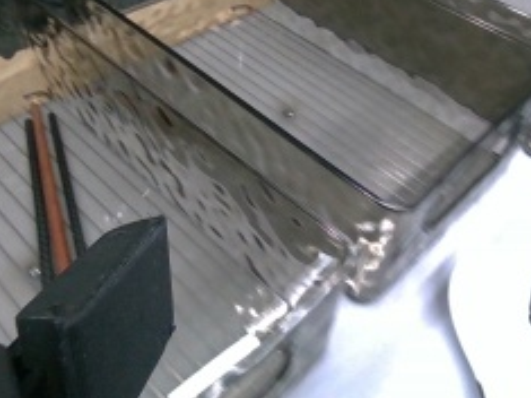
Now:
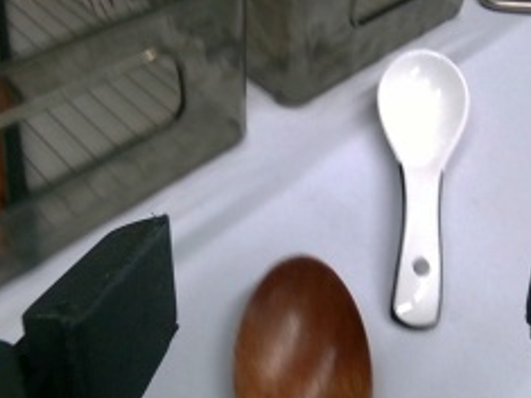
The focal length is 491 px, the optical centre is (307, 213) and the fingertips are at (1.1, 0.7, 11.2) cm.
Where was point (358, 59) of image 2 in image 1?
[424, 247]
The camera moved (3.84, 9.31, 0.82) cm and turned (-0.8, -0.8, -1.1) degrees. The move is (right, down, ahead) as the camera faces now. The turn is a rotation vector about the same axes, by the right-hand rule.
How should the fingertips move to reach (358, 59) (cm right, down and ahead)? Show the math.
Match in image 1: (424, 247)
Lens distortion: small
Without the rotation = (424, 247) rotated by (0.8, 0.8, 1.1) degrees = (431, 243)
Disparity in y = 243 - 59 = 184 px
Pixels from centre = 243 - 213 = 30 px
Depth = (focal length * move down - pixels from centre * move ahead) / disparity = (491 * 9.31 - 30 * 0.82) / 184 = (4571.21 - 24.6) / 184 = 4546.61 / 184 = 24.7 cm
Right of the camera = (x - centre x) * depth / focal length = (358 - 307) * 24.7 / 491 = 2.6 cm
Down from the camera = (y - centre y) * depth / focal length = (59 - 213) * 24.7 / 491 = -7.7 cm
Offset = (right, down, depth) - fingertips = (2.6, -7.7, 24.7) - (1.1, 0.7, 11.2) = (1.5, -8.4, 13.5) cm
Between the fingers? no
